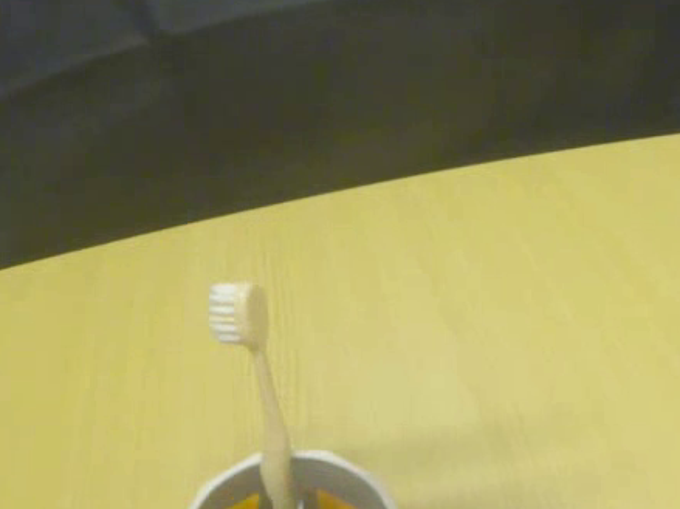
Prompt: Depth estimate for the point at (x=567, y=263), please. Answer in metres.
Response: approx. 0.343 metres

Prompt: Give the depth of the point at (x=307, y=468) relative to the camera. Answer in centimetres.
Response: approx. 16.0 centimetres

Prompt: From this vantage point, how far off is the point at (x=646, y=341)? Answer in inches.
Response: approx. 10.9 inches

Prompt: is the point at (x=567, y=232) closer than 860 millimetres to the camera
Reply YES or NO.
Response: YES

